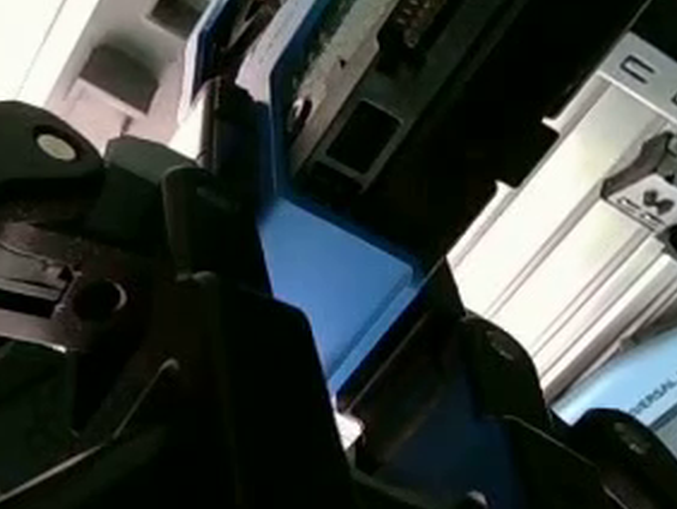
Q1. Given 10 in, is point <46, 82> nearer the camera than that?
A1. No.

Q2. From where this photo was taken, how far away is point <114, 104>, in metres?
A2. 0.449 m.

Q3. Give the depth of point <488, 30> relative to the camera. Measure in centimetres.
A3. 12.2 cm.

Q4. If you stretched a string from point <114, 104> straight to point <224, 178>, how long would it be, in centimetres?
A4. 33.6 cm.

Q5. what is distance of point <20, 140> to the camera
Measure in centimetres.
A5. 10.3 cm.

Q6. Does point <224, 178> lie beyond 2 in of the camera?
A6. Yes.

